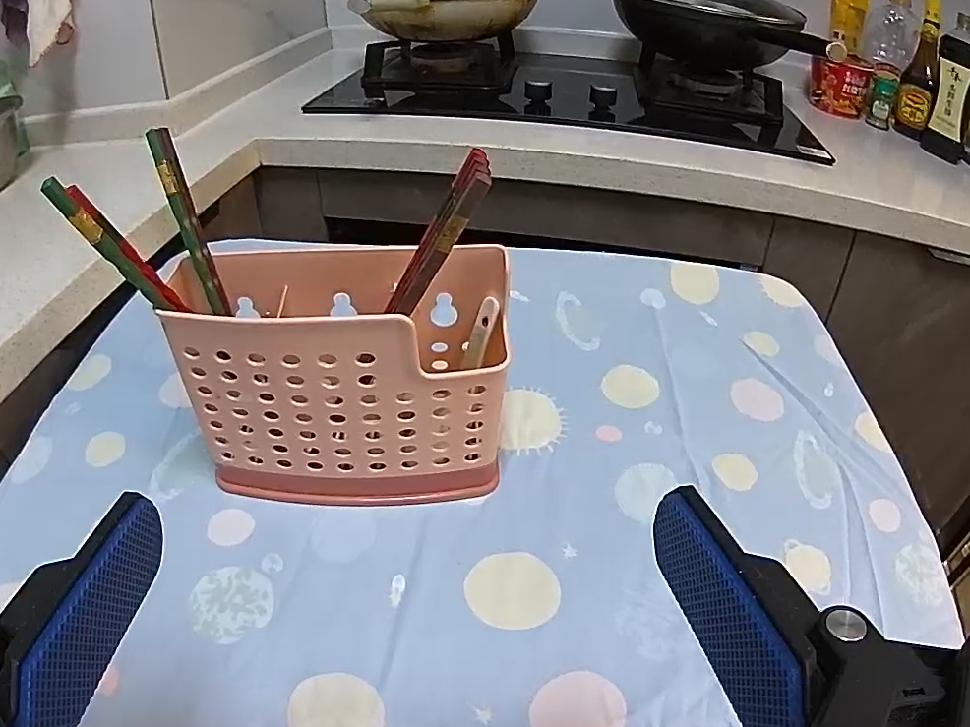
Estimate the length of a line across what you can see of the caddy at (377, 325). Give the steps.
Real size ≈ 18.9 cm
Edges: (157, 312), (506, 333)
Size in pixels = √((506 - 157)² + (333 - 312)²) = 350 px
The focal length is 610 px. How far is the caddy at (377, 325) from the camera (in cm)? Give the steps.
Distance from the camera = focal length · real size / size in pixels = 610 · 18.9 / 350 = 32.9 cm
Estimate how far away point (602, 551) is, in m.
0.33
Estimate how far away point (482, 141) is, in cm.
70.3
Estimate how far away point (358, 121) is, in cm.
78.7
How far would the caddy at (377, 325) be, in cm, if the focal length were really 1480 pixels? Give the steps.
Distance from the camera = focal length · real size / size in pixels = 1480 · 18.9 / 350 = 79.9 cm
